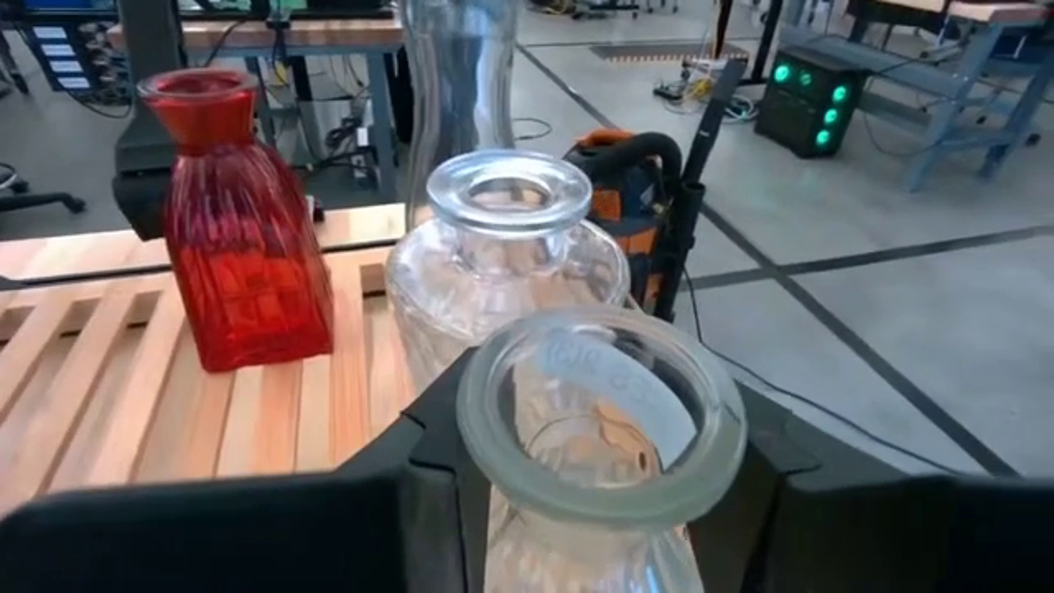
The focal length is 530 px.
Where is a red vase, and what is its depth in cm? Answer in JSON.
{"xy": [239, 233], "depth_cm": 19.6}
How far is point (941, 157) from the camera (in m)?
3.118
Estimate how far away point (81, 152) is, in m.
2.714
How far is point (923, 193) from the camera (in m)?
2.728
